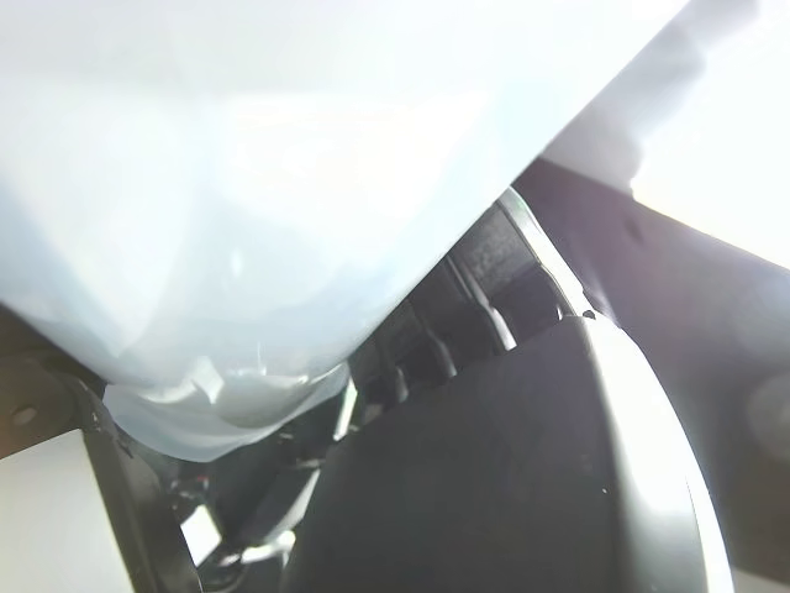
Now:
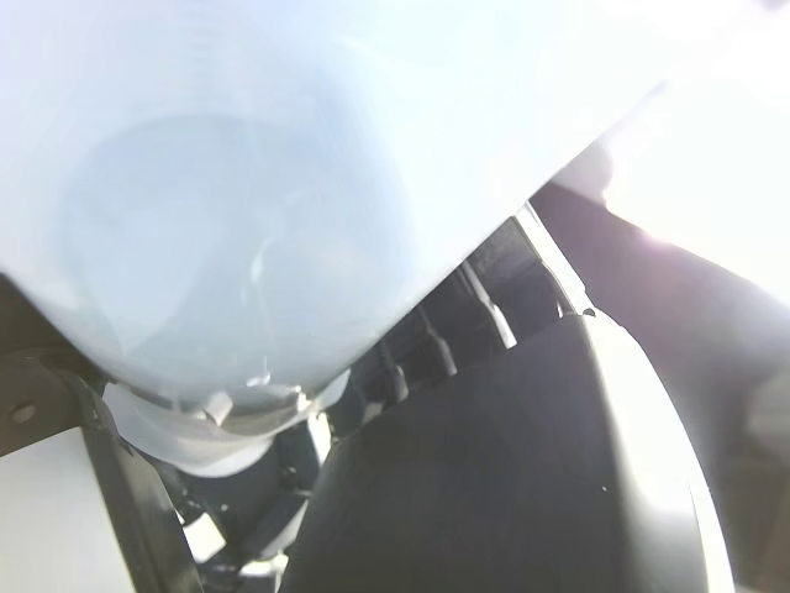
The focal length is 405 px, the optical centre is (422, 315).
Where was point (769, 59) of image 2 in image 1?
out of view
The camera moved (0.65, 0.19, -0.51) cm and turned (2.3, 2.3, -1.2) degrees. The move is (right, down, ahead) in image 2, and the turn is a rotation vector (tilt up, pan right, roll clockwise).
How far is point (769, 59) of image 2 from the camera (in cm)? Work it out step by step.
Match in image 1: out of view, so can't triangulate
Estimated depth: about 30.1 cm
